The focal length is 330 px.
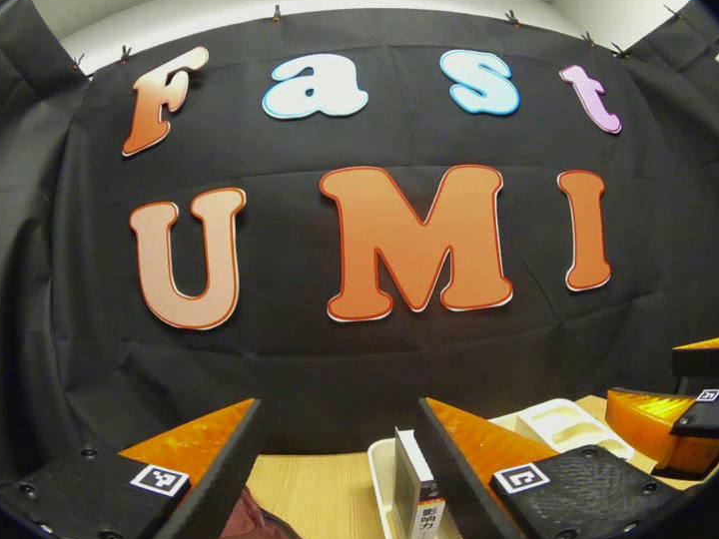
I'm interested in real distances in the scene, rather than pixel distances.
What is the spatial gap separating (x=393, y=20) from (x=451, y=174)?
52.1 cm

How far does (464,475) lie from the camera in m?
0.071

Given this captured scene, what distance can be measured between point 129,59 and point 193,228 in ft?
2.317

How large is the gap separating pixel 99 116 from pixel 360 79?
72.7 cm

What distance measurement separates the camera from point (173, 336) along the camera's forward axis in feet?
1.955

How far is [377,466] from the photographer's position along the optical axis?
1.323 feet

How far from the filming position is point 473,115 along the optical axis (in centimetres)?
60.3

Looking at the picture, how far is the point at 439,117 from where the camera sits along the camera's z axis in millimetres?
601

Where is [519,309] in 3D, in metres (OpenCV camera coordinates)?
(0.347, 0.101, 0.626)

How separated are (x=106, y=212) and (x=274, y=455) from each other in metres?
0.794

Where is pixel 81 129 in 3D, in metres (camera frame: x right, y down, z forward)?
(-0.779, -0.448, 0.558)

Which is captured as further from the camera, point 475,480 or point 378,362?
point 378,362

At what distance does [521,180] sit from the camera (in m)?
0.609

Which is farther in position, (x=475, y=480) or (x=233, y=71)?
(x=233, y=71)

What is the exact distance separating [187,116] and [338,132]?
353 mm

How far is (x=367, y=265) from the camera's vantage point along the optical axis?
586mm

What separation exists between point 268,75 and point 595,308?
1012 mm

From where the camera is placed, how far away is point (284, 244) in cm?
57.9

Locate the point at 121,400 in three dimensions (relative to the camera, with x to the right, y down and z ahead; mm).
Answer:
(-586, 388, 573)

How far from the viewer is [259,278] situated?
1.896ft
